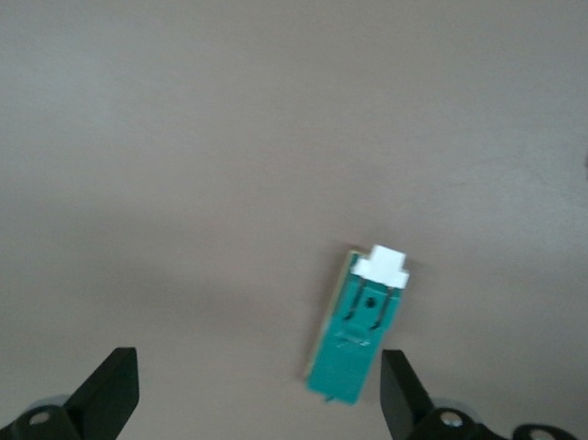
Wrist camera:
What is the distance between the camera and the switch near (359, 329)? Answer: 33.1 cm
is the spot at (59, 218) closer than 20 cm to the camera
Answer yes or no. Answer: No
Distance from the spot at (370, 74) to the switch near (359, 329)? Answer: 21.5 cm
